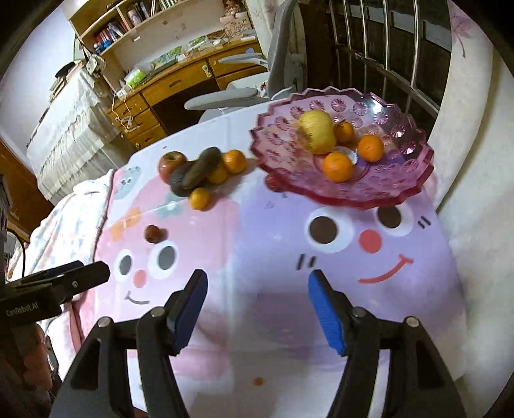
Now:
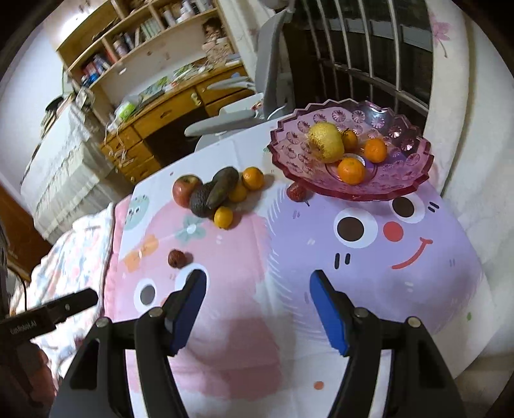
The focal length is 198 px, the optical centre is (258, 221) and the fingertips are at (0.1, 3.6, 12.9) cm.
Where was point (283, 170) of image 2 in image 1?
[259, 159]
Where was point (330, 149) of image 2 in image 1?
[318, 140]
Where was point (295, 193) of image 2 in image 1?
[272, 182]
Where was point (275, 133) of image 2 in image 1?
[262, 117]
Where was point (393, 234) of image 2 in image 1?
[369, 245]
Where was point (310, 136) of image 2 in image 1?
[299, 123]
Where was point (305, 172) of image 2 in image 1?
[285, 161]
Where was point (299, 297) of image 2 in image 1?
[256, 291]
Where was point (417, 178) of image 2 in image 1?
[407, 189]
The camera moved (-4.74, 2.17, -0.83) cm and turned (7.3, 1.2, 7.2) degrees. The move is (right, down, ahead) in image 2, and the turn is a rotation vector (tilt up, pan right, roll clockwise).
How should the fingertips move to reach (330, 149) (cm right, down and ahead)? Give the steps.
Same point in image 1: (318, 140)
Lens distortion: too large to triangulate
Depth by eye ~ 28.5 cm
Right of the camera ~ 11.6 cm
Down from the camera ~ -11.3 cm
Offset = (right, down, depth) - fingertips = (11.6, -11.3, 28.5) - (0.1, 3.6, 12.9) = (11.5, -14.9, 15.6) cm
Would closing now pinch that exact spot? no
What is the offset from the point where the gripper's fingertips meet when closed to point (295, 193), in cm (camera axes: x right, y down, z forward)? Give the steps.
Same point in image 1: (272, 182)
Lens distortion: small
Without the rotation = (272, 182) rotated by (-7.3, -1.2, -7.2) degrees = (264, 207)
Shift in x = 264 - 295 = -31 px
Pixels from centre = 264 - 258 = 6 px
Depth = (focal length * move right - pixels from centre * move ahead) / shift = (198 * (-4.74) - 6 * (-0.83)) / (-31) = (-938.52 - (-4.98)) / (-31) = -933.54 / (-31) = 30.1 cm
Right of the camera ~ 5.7 cm
Down from the camera ~ -4.4 cm
Offset = (right, down, depth) - fingertips = (5.7, -4.4, 30.1) - (0.1, 3.6, 12.9) = (5.6, -8.0, 17.2) cm
Would closing now pinch that exact spot? no
